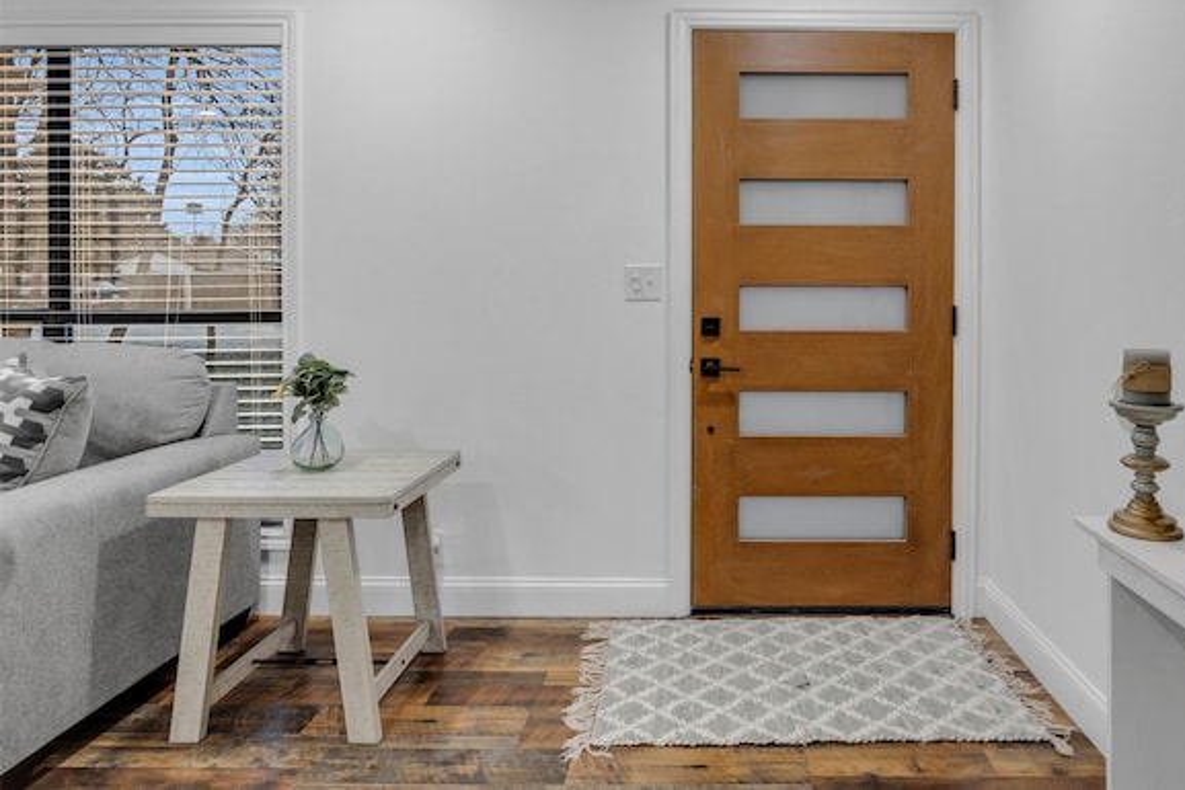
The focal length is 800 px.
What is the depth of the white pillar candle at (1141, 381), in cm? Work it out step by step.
Endpoints: (1144, 348), (1144, 405)
True size: about 10.4 cm
Size in pixels = 405 - 348 = 57 px
Distance = focal length * true size / size in pixels = 800 * 10.4 / 57 = 146.0 cm
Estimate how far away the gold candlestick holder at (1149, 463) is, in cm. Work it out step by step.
Endpoints: (1150, 406), (1146, 542)
True size: about 24.4 cm
Size in pixels = sqrt((1150 - 1146)^2 + (542 - 406)^2) = 136 px
Distance = focal length * true size / size in pixels = 800 * 24.4 / 136 = 143.5 cm
